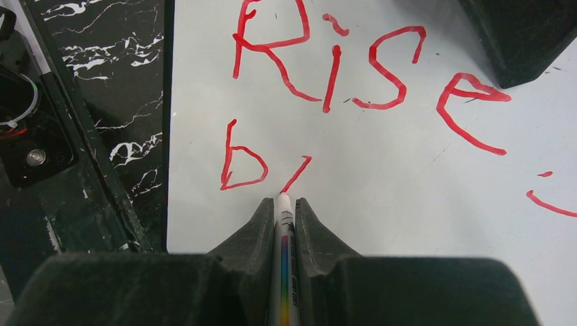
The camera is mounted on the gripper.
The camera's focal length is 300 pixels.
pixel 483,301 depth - 0.03 m
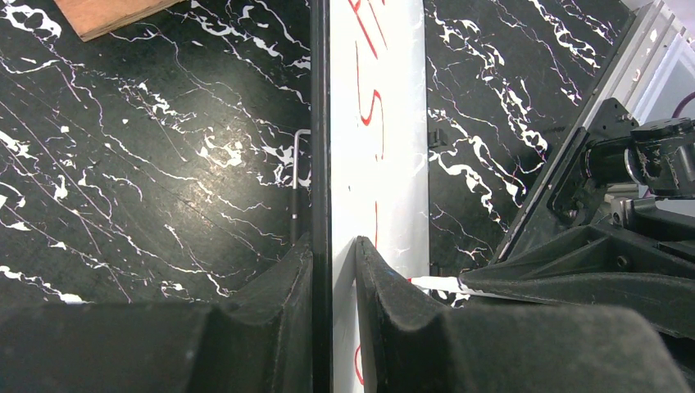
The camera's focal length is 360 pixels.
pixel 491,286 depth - 0.19 m
